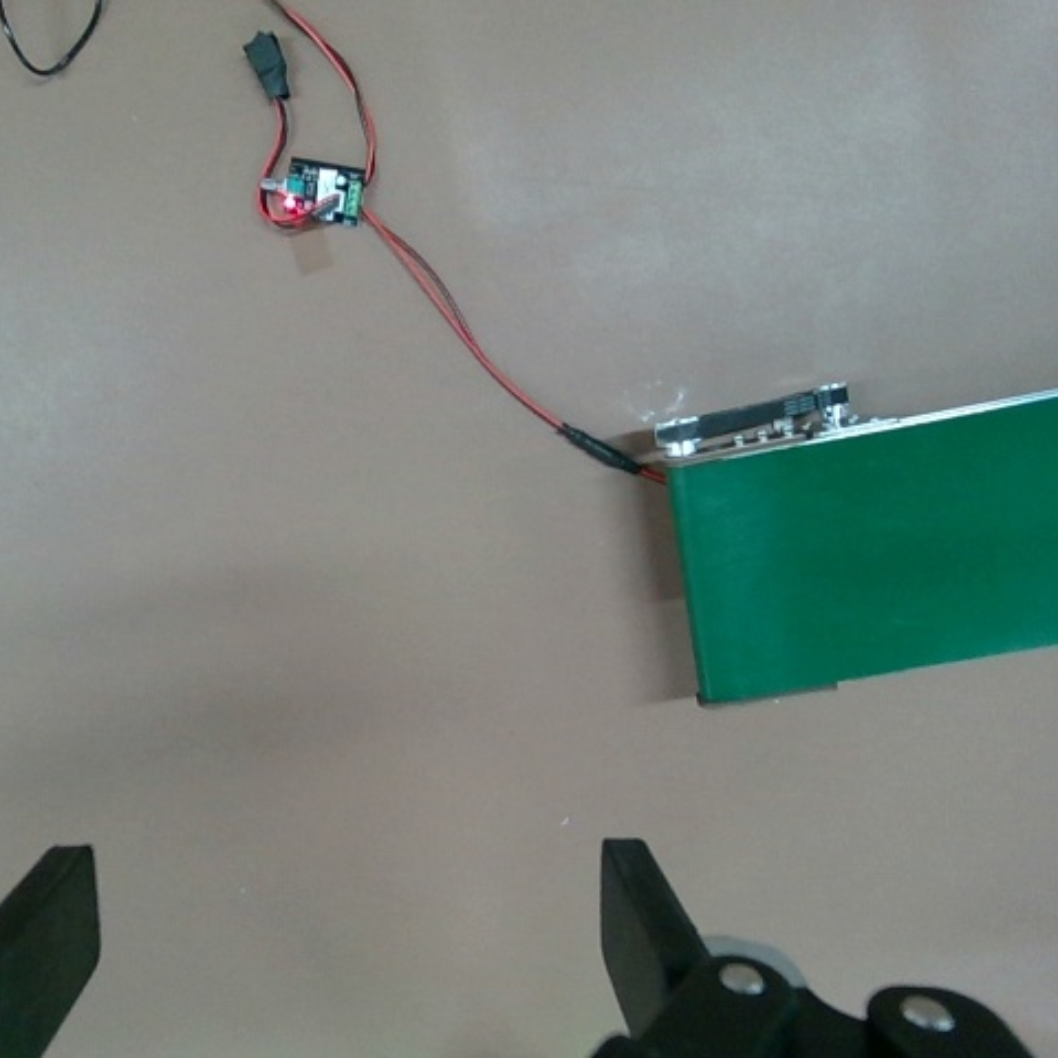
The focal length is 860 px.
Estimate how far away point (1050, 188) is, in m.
0.52
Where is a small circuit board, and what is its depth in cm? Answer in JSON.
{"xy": [316, 181], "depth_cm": 53.9}
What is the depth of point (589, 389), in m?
0.56
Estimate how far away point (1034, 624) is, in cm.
50.0
